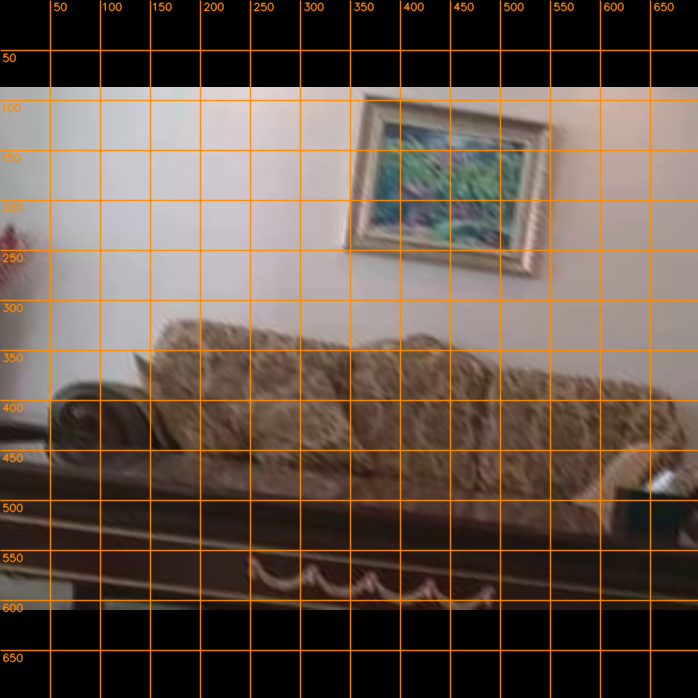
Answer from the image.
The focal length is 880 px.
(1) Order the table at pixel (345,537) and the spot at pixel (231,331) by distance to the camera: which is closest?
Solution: table at pixel (345,537)
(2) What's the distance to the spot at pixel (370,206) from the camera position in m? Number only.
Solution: 3.65
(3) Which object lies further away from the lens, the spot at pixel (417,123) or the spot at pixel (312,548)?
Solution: spot at pixel (417,123)
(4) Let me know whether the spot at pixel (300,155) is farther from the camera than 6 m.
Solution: no
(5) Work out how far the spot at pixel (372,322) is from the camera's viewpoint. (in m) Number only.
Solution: 3.62
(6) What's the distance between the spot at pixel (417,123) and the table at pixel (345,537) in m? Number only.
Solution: 2.48
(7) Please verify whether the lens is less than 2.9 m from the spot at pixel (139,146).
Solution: no
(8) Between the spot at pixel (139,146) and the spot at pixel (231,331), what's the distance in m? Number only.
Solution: 0.92
